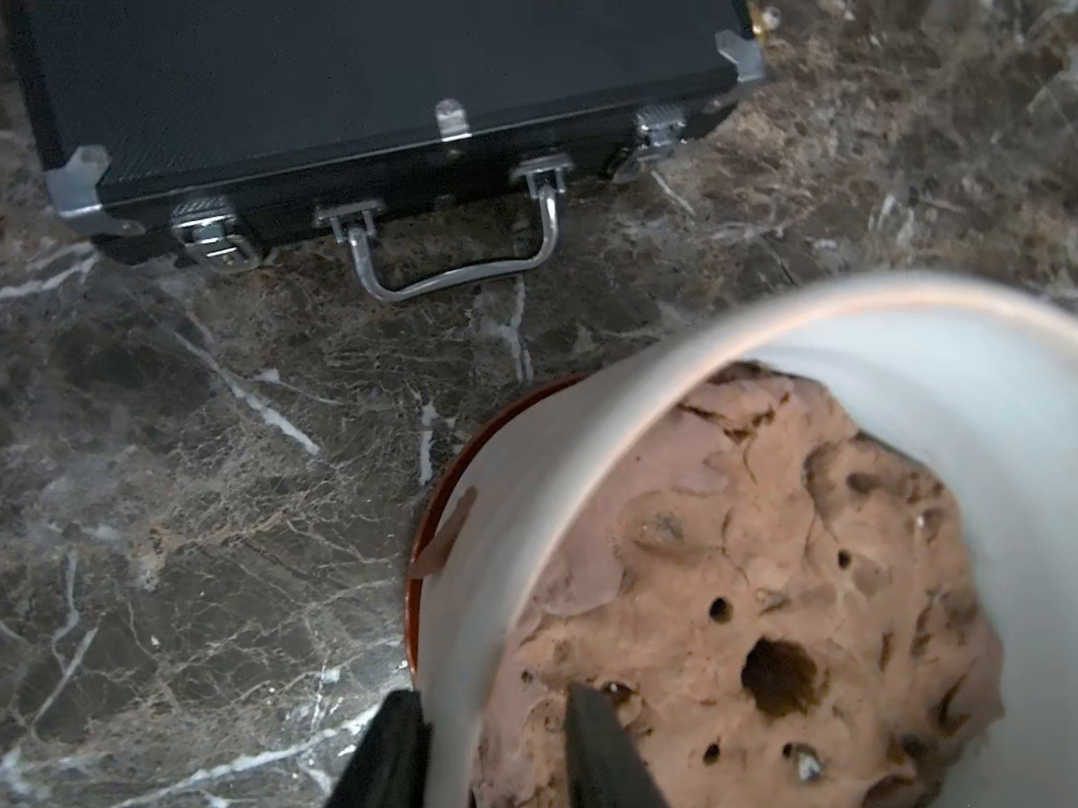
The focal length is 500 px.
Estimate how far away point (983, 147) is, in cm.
32.1
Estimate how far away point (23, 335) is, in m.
0.229
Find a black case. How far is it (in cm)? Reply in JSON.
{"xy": [259, 118], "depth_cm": 19.1}
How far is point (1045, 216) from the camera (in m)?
0.327
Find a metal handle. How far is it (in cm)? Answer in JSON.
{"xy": [543, 173], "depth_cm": 24.4}
